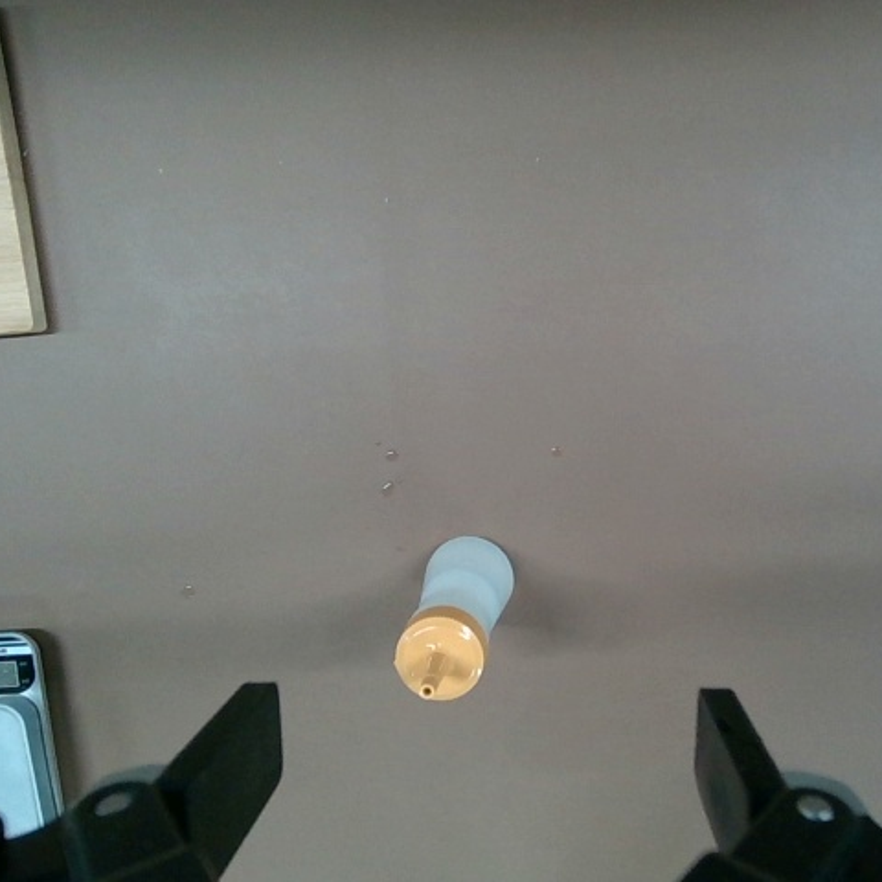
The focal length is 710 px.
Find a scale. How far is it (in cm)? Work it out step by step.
Position in the image: (4, 770)
Edge pixels: (5, 633), (5, 822)
Apparent size = 822 - 633 = 189 px
Physical size ~ 15.2 cm
Depth = focal length * physical size / apparent size = 710 * 15.2 / 189 = 57.1 cm
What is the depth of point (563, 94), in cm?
53.0
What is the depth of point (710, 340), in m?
0.551
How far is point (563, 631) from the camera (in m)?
0.582
